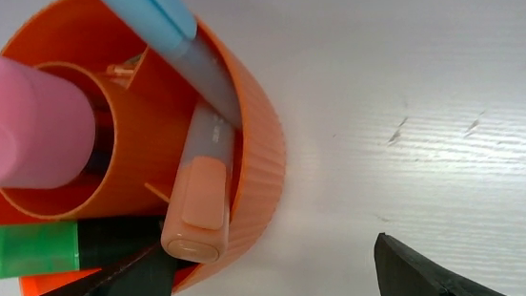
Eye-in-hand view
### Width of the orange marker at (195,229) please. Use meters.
about 0.020 m

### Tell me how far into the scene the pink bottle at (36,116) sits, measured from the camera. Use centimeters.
about 11.8 cm

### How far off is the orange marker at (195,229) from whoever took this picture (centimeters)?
about 12.8 cm

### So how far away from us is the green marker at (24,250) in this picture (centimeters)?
about 14.9 cm

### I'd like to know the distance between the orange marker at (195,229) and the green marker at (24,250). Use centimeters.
about 7.8 cm

